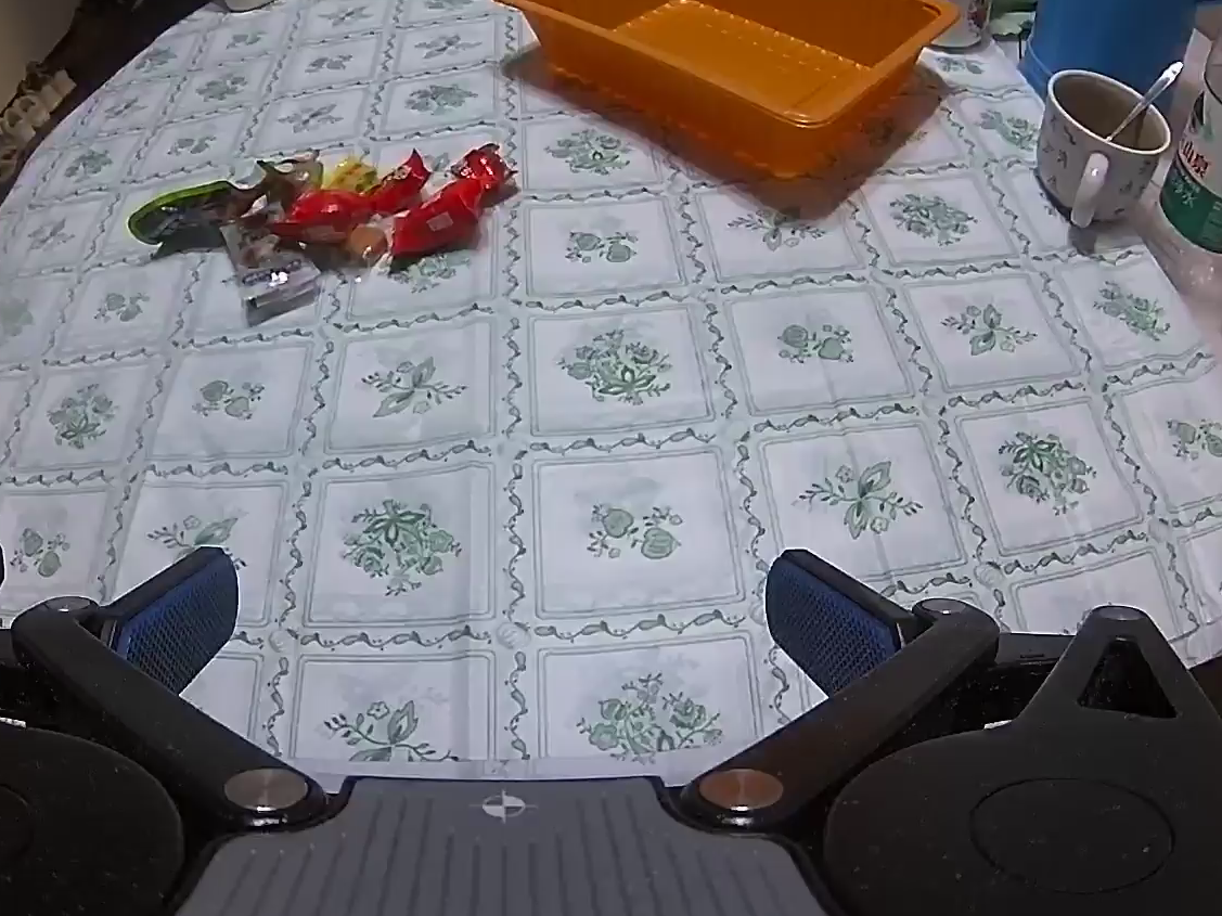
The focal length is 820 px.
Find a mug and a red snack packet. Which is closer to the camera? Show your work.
Mug: pixel (1085, 171), depth: about 36.1 cm
Red snack packet: pixel (404, 181), depth: about 48.4 cm
Comparison: 36.1 < 48.4
Closer to the camera: mug
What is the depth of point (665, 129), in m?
0.510
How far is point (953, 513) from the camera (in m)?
0.311
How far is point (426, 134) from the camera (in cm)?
54.5
